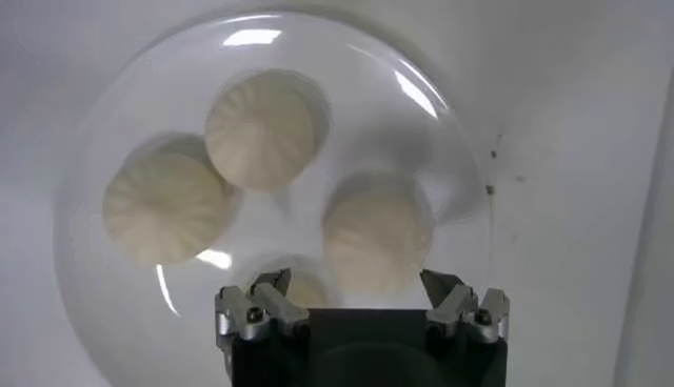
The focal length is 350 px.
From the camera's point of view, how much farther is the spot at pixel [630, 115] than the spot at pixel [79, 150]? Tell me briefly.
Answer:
Around 6.0 cm deeper.
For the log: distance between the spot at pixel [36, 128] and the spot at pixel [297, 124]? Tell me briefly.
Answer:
approx 19.8 cm
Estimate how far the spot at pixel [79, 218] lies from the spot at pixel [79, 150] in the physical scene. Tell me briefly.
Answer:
approx 4.8 cm
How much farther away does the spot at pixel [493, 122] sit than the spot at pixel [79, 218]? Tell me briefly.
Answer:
It's 4.5 cm farther away.
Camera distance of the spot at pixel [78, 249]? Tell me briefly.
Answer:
Somewhere near 24.8 cm.
